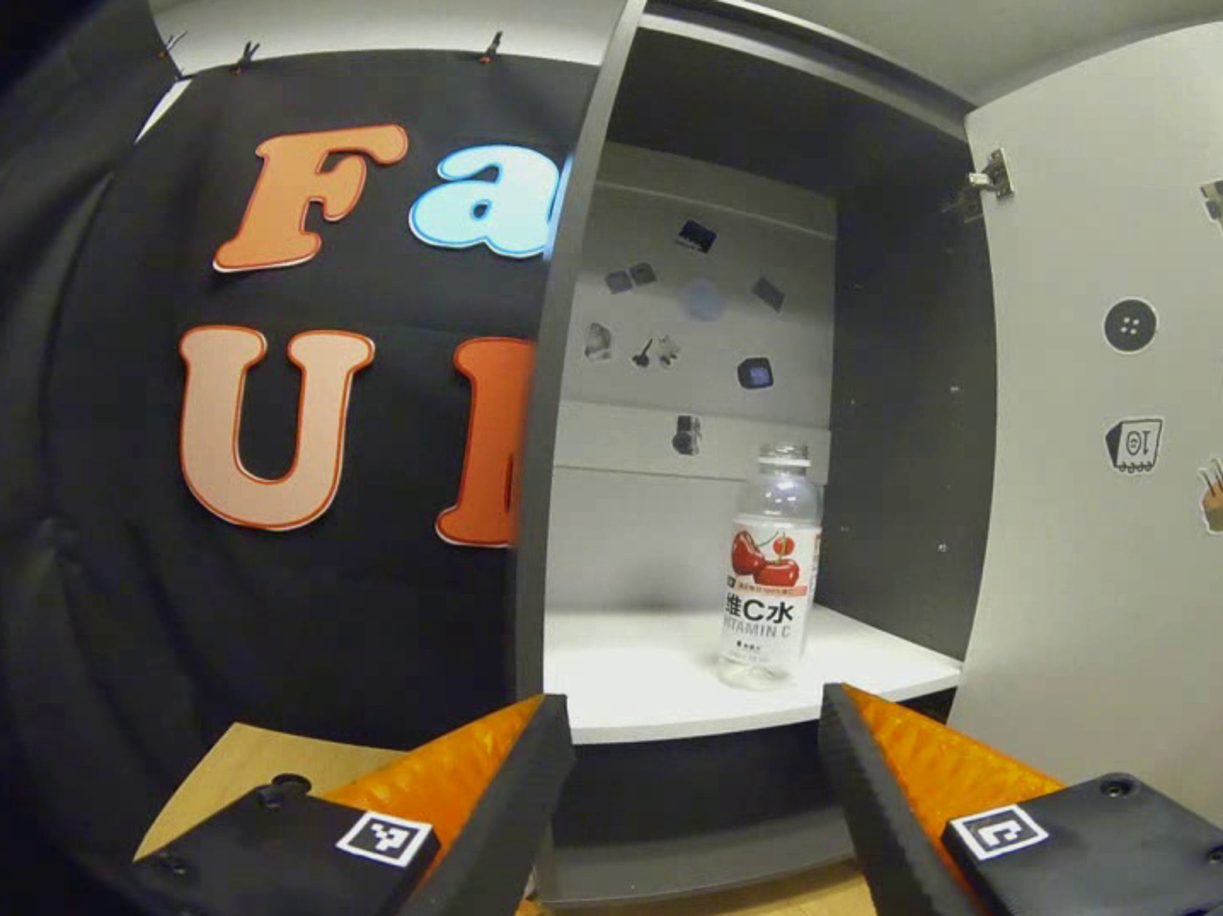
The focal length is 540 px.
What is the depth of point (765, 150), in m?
0.552
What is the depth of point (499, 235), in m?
0.721
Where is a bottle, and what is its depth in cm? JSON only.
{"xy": [770, 574], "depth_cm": 35.9}
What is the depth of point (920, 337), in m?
0.503
